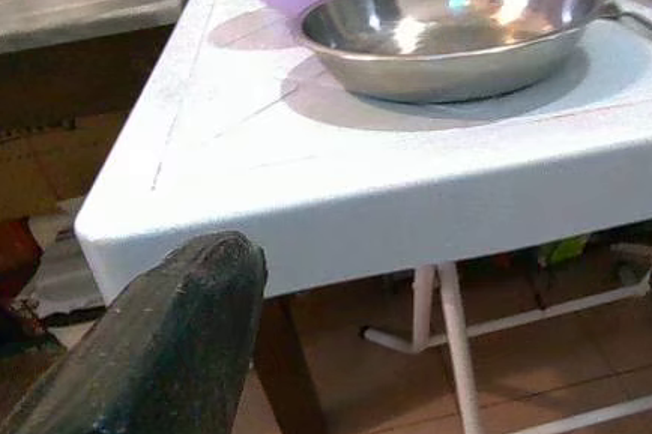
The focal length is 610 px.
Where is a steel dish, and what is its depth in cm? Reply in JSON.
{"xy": [448, 29], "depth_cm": 35.6}
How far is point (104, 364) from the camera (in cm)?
6.3
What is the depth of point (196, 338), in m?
0.073
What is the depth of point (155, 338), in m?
0.067
